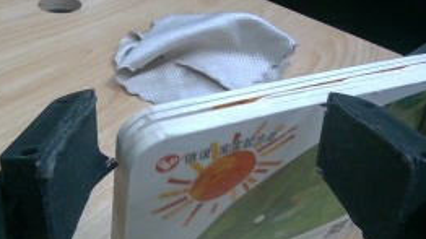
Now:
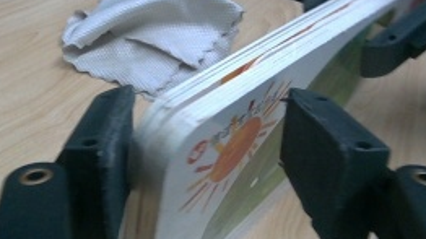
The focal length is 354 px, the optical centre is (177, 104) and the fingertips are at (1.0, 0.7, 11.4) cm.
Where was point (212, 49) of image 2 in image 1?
[261, 80]
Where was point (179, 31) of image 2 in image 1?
[230, 60]
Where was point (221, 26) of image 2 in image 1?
[272, 58]
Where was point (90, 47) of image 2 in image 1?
[141, 70]
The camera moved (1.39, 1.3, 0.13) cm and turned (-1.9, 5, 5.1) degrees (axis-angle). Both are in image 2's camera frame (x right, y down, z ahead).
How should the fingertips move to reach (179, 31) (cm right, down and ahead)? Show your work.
In image 1: (230, 60)
Lens distortion: small
Without the rotation = (230, 60) rotated by (1.9, -5, -5.1) degrees = (194, 45)
Parallax in x = 194 - 179 = 15 px
Pixels from centre = 194 - 177 = 17 px
Depth = (focal length * move right - pixels from centre * move ahead) / parallax = (354 * 1.39 - 17 * 0.13) / 15 = (492.06 - 2.21) / 15 = 489.85 / 15 = 32.7 cm
Right of the camera = (x - centre x) * depth / focal length = (179 - 177) * 32.7 / 354 = 0.2 cm
Down from the camera = (y - centre y) * depth / focal length = (31 - 104) * 32.7 / 354 = -6.7 cm
Offset = (right, down, depth) - fingertips = (0.2, -6.7, 32.7) - (1.0, 0.7, 11.4) = (-0.8, -7.4, 21.3) cm
Between the fingers? no
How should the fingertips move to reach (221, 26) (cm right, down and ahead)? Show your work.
In image 1: (272, 58)
Lens distortion: small
Without the rotation = (272, 58) rotated by (1.9, -5, -5.1) degrees = (235, 40)
Parallax in x = 235 - 221 = 14 px
Pixels from centre = 235 - 177 = 58 px
Depth = (focal length * move right - pixels from centre * move ahead) / parallax = (354 * 1.39 - 58 * 0.13) / 14 = (492.06 - 7.54) / 14 = 484.52 / 14 = 34.6 cm
Right of the camera = (x - centre x) * depth / focal length = (221 - 177) * 34.6 / 354 = 4.3 cm
Down from the camera = (y - centre y) * depth / focal length = (26 - 104) * 34.6 / 354 = -7.6 cm
Offset = (right, down, depth) - fingertips = (4.3, -7.6, 34.6) - (1.0, 0.7, 11.4) = (3.3, -8.3, 23.2) cm
Between the fingers? no
